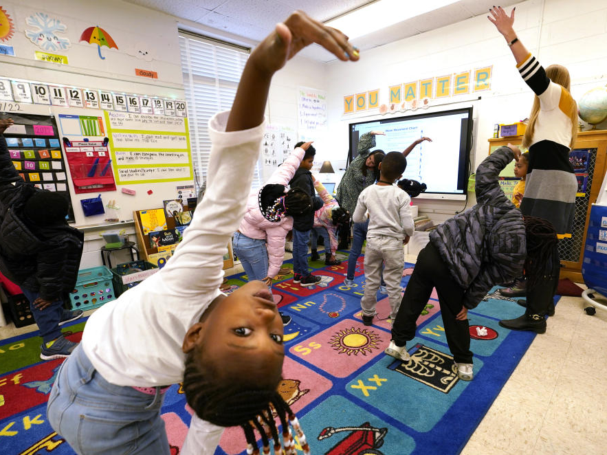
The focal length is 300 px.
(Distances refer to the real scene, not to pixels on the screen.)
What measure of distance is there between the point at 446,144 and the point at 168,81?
3.54 meters

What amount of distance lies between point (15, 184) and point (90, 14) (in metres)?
1.98

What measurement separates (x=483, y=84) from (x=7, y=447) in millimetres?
5121

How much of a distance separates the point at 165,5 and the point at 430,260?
3635 mm

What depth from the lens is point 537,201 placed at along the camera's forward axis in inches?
85.2

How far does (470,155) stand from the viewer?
3.88 metres

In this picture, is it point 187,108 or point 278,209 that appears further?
point 187,108

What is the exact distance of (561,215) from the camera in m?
2.12

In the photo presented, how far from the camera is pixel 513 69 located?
3493mm

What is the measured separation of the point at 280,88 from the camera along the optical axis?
4596 millimetres

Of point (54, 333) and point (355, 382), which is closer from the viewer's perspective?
point (355, 382)

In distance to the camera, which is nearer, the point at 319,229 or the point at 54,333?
the point at 54,333

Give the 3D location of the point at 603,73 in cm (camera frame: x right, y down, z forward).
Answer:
(295, -152, 305)

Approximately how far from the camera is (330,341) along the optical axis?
216cm

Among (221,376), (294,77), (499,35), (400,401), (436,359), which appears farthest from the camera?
(294,77)

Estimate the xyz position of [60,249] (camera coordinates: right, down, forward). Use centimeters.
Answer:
(-161, 14, 192)

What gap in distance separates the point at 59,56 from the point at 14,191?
170cm

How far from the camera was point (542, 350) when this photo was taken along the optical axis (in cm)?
204

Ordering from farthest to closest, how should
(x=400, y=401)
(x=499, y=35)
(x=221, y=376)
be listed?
(x=499, y=35), (x=400, y=401), (x=221, y=376)

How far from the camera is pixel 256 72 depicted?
45 cm

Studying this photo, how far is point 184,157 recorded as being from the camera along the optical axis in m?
3.61

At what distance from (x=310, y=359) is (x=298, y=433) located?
4.60ft

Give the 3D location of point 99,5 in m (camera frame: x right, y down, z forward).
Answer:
(-2.00, -2.18, 2.86)
